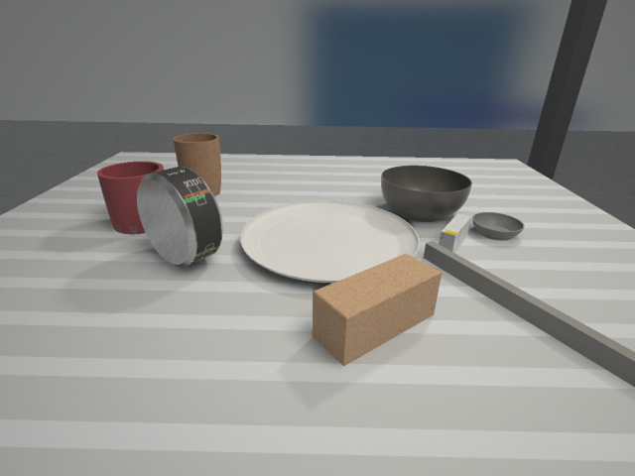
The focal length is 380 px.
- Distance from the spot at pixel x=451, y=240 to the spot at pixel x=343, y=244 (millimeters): 104 mm
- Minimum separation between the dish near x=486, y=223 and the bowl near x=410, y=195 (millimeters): 16 mm
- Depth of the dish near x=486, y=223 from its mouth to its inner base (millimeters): 12 mm
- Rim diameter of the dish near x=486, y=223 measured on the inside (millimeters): 49 mm
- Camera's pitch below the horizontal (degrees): 27°
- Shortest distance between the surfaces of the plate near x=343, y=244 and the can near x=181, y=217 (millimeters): 21 mm
